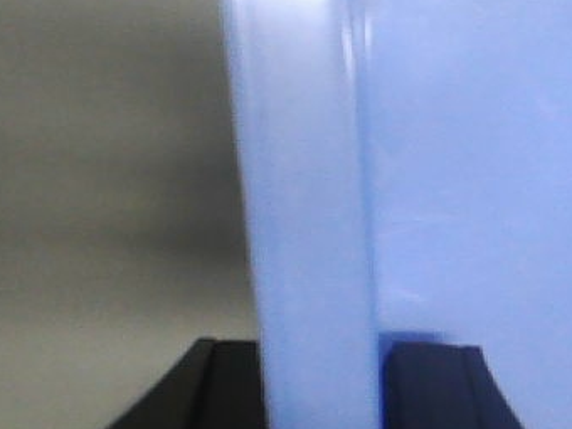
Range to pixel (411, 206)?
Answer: Pixel (411, 206) sits about 5.5 inches away.
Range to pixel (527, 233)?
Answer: Pixel (527, 233) sits about 5.3 inches away.
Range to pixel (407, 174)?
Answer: Pixel (407, 174) sits about 5.3 inches away.
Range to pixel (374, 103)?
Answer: Pixel (374, 103) sits about 5.3 inches away.
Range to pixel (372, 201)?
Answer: Pixel (372, 201) sits about 5.6 inches away.
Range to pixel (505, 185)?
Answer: Pixel (505, 185) sits about 5.1 inches away.
